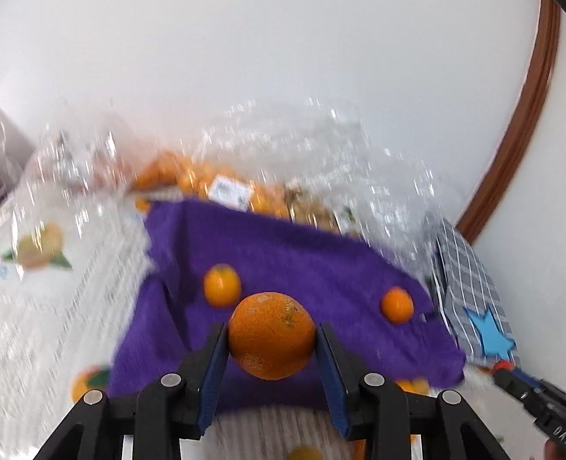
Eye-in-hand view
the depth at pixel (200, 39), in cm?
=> I'd say 33.6 cm.
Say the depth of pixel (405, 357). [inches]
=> Close to 9.9 in.
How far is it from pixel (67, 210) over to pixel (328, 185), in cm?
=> Just about 36.5 cm.
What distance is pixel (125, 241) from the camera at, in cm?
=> Depth: 24.9 cm.
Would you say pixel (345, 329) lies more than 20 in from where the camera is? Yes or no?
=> No.
